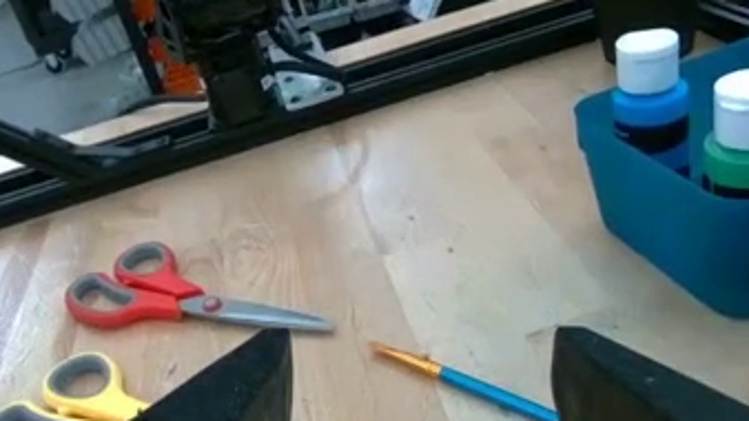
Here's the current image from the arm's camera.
sideways + vertical offset from gripper axis to the scissors at (x=85, y=417)
In mm, please. Answer in JSON. Positive means right and down.
Answer:
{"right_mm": -142, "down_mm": 151}
Determine the left-right offset of the blue bin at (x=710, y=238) from the fingertips. In mm, please. Answer in JSON. Use signs: + is right.
Answer:
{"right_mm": 134}
tcp to the scissors at (x=85, y=417) along the approach axis, how far
In mm, please. Answer in JSON.
Answer:
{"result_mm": 200}
